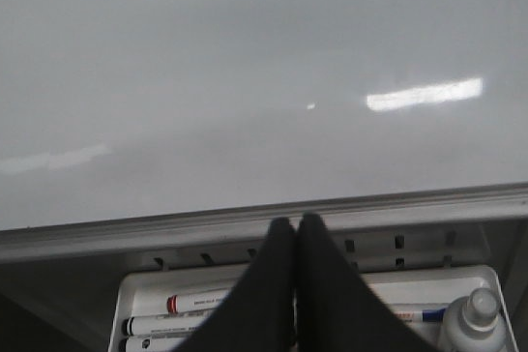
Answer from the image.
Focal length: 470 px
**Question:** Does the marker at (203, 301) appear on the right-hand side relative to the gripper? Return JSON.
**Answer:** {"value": false}

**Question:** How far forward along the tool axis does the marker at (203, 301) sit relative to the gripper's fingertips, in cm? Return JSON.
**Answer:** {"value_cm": 22.1}

